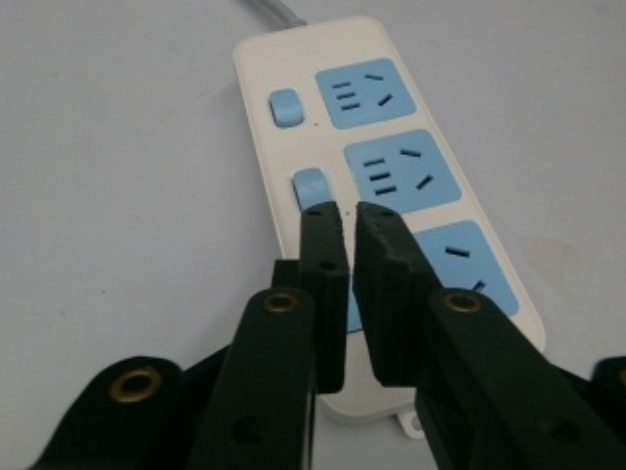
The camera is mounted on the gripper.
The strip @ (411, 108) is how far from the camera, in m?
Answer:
Close to 0.167 m.
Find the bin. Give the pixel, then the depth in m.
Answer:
I can't see the bin here.
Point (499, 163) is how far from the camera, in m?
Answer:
The camera is 0.188 m from point (499, 163).
